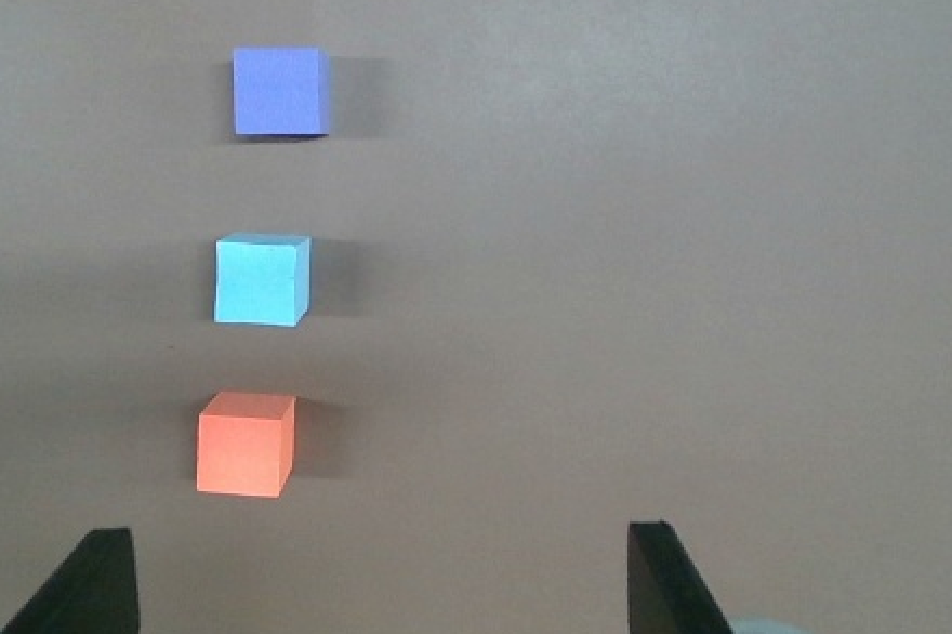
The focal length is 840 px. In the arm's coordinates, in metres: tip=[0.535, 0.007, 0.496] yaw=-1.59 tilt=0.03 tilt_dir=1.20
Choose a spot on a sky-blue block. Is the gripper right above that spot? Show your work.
Sky-blue block: pixel (262, 269)
Going straight down, the gripper lands at: (436, 244)
Gap right in the picture: about -0.123 m
Gap up in the picture: about -0.008 m
Picture right, in the arm's axes = (cos(yaw), sin(yaw)) = (cos(-1.59), sin(-1.59)) = (-0.019, -1.000)
Picture up, in the arm's axes = (-sin(yaw), cos(yaw)) = (1.000, -0.019)
Move = gap right * picture right + gap up * picture up = -0.123 * (-0.019, -1.000) + (-0.008) * (1.000, -0.019) = (-0.006, 0.123) m
Target = tip + move = (0.535, 0.007) + (-0.006, 0.123) = (0.529, 0.130) m
Length of the move = sqrt((-0.006)^2 + 0.123^2) = 0.123 m
Lined up (within 0.02 m)? 0.123 >= 0.02, so no
